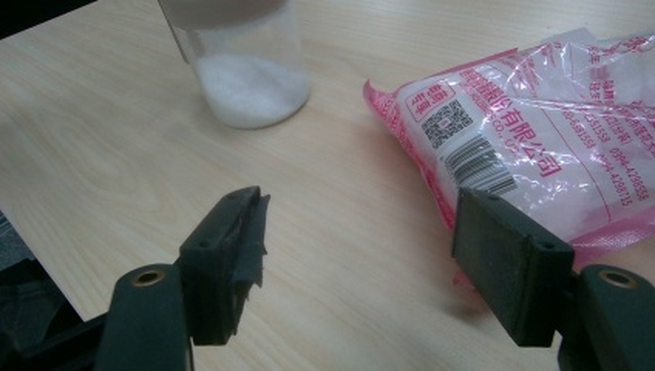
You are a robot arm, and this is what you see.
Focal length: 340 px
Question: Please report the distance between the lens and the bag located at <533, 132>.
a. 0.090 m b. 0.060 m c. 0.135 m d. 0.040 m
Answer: c

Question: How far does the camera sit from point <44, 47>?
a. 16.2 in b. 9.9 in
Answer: a

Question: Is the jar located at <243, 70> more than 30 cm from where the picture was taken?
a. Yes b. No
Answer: b

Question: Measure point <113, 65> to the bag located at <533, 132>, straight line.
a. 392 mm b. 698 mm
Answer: a

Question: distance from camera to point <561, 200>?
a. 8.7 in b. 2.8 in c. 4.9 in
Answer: c

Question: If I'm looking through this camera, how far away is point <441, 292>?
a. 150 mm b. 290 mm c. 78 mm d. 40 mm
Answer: a

